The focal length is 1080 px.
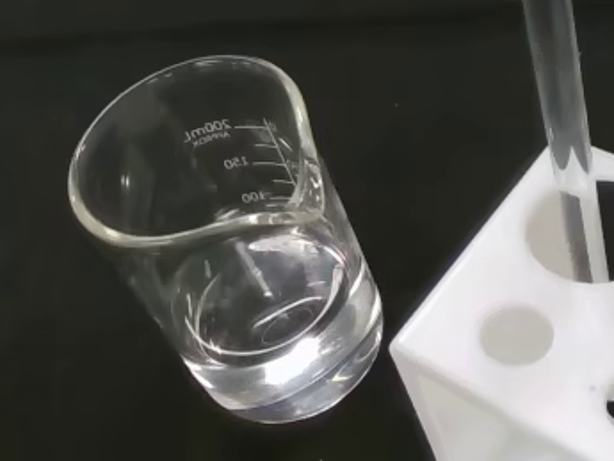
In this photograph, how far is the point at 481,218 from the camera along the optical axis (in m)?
0.37

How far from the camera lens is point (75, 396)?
37.3 cm

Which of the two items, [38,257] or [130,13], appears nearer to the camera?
[38,257]

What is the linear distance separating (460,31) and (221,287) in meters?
0.18

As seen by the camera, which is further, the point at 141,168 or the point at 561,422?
the point at 141,168

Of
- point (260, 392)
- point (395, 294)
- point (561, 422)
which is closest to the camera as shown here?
point (561, 422)

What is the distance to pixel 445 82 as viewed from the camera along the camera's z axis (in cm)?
41.4

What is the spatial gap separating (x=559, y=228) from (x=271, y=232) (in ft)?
0.24

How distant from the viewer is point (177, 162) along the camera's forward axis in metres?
0.33

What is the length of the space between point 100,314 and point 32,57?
0.532ft

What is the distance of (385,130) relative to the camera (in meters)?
0.41

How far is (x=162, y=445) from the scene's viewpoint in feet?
1.15

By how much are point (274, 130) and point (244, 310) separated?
2.10 inches

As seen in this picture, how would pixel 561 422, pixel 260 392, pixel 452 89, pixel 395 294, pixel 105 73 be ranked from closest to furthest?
pixel 561 422, pixel 260 392, pixel 395 294, pixel 452 89, pixel 105 73

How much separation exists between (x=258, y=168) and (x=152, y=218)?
0.04 m

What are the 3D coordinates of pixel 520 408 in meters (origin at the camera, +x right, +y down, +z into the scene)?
(0.044, 0.036, 0.226)

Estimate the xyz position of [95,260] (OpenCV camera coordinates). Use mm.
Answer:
(-79, 11, 409)

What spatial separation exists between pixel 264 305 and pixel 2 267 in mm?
145

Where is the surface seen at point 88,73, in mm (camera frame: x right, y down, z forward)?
(-97, -70, 480)

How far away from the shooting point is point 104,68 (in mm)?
479

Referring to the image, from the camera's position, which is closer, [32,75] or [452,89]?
[452,89]

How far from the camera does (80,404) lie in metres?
0.37

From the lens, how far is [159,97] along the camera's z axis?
31.2 centimetres
